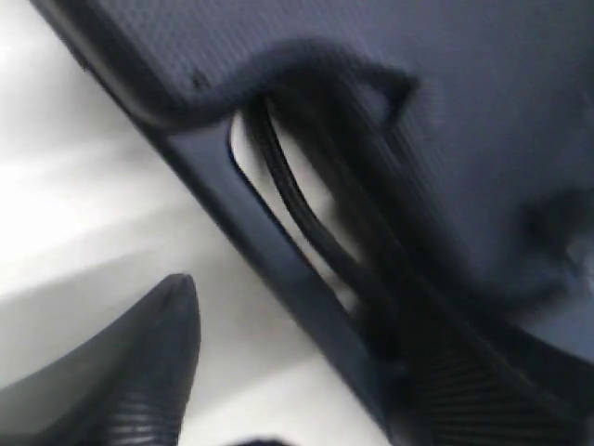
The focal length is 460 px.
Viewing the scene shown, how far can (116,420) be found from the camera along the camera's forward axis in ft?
0.228

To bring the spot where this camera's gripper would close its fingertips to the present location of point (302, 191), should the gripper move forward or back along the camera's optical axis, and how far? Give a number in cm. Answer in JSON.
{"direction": "forward", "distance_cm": 4.2}

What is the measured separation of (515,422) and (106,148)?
0.406ft

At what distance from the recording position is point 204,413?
0.161 metres

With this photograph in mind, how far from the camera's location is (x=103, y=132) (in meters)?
0.137

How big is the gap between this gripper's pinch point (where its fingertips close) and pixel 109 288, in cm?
6.5

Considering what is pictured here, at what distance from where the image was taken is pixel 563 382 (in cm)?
6.3

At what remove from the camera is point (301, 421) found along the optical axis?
6.91 inches

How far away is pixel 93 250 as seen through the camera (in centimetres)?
14.0

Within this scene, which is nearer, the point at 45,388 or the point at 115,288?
the point at 45,388

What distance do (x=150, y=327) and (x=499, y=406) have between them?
61mm

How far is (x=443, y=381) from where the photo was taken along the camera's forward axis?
9.2cm

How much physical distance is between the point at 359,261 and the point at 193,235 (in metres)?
0.065

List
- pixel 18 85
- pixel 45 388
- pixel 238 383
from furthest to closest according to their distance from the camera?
1. pixel 238 383
2. pixel 18 85
3. pixel 45 388

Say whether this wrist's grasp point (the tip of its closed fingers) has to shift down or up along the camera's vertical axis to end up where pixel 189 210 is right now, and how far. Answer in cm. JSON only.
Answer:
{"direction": "up", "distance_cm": 2.9}

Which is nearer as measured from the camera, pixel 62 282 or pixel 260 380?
pixel 62 282

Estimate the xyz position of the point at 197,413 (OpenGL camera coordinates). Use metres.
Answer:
(-0.034, -0.073, -0.160)

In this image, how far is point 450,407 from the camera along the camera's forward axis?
0.290 feet

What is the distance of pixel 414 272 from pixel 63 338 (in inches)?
4.20

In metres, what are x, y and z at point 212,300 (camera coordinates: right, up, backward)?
(-0.028, -0.033, -0.156)

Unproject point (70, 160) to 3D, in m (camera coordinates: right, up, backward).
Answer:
(-0.066, 0.012, -0.135)

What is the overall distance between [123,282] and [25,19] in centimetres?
8.0

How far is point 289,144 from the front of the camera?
158 millimetres

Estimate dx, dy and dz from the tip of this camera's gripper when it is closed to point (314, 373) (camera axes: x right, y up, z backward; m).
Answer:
(0.006, -0.033, -0.055)

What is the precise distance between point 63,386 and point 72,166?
0.084m

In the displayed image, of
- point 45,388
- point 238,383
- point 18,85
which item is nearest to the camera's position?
point 45,388

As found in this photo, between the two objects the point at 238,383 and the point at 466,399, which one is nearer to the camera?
the point at 466,399
